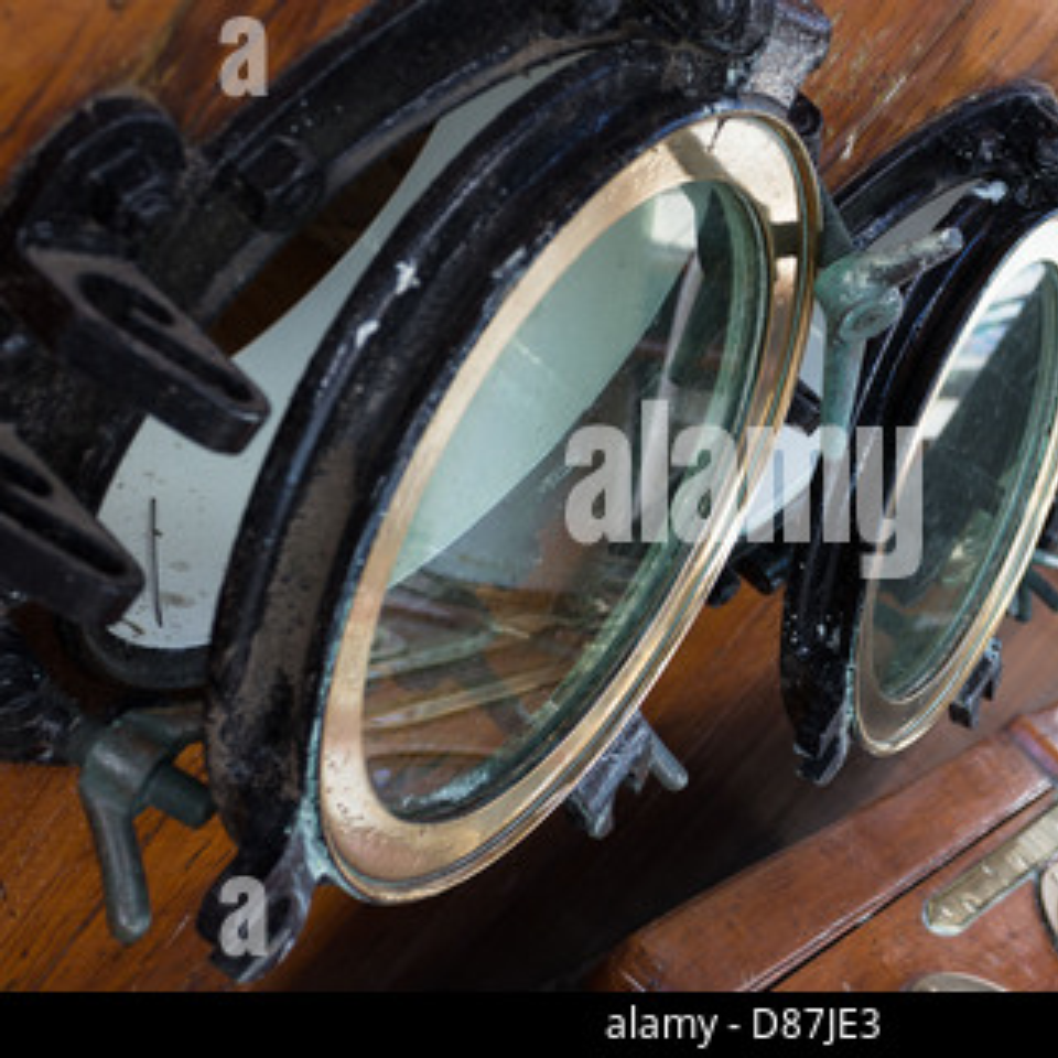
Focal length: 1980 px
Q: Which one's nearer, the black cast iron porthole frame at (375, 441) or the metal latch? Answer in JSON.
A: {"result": "black cast iron porthole frame"}
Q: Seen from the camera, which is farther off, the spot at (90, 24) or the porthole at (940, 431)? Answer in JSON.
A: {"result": "porthole at (940, 431)"}
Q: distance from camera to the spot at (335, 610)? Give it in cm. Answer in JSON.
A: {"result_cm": 70.0}
